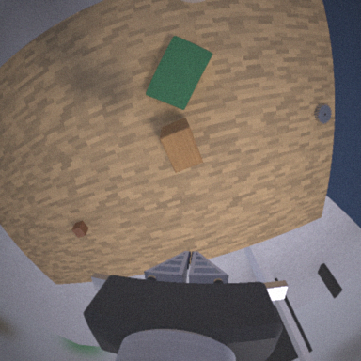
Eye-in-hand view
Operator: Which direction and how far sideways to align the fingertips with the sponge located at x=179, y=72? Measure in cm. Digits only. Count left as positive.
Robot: +3.3
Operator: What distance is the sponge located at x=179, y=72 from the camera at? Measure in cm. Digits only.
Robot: 27.8
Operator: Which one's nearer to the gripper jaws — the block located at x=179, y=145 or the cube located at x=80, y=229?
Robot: block
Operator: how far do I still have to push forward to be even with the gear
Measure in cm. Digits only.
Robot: 27.5
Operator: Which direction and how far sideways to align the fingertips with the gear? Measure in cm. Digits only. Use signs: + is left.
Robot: -29.0
